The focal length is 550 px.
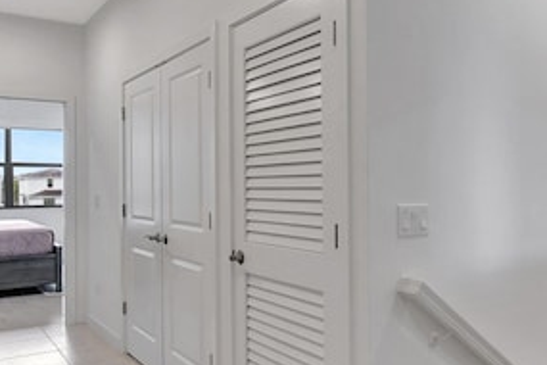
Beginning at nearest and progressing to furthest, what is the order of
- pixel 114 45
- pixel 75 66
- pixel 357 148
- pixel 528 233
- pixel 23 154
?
pixel 357 148 < pixel 528 233 < pixel 114 45 < pixel 75 66 < pixel 23 154

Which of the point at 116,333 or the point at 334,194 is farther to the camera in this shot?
the point at 116,333

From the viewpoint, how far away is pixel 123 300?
4253mm

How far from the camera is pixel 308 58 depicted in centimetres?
218

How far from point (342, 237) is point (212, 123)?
46.0 inches

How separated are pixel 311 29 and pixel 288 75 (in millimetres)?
228

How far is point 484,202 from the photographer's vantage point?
2.19 m

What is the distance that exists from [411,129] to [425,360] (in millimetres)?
847

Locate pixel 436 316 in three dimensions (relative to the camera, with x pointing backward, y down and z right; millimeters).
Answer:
(-1952, 473, 584)

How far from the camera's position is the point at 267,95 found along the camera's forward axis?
2.43m

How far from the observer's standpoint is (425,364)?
2.02m

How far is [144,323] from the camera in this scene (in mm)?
3890

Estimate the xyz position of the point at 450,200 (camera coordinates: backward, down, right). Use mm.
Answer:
(-2092, 68, 681)

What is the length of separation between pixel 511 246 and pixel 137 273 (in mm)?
2639

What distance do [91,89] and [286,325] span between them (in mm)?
3499

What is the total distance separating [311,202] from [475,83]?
0.81 meters

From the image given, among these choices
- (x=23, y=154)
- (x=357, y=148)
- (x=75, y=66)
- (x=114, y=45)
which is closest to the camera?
(x=357, y=148)

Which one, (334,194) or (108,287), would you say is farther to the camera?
(108,287)

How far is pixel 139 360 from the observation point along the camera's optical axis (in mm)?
4027

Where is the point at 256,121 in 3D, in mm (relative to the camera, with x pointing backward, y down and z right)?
(-2522, -280, -76)

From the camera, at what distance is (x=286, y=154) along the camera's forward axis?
2.32 meters

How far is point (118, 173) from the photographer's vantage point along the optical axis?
4368mm

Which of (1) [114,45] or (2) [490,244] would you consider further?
(1) [114,45]
